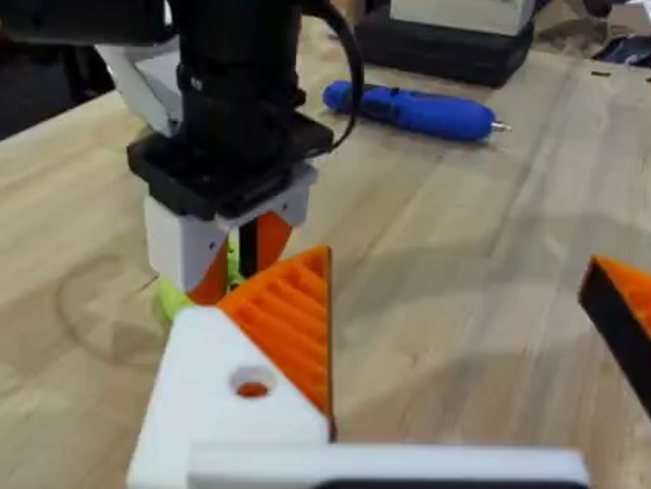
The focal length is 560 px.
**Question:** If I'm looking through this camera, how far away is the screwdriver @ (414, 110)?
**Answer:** 63.9 centimetres

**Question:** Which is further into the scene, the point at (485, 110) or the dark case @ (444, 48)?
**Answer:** the dark case @ (444, 48)

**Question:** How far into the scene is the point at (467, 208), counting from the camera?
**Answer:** 53.3 centimetres

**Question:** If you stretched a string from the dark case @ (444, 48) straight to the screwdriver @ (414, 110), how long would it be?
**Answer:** 19.4 centimetres

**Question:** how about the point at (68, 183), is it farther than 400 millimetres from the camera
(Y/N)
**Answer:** Y

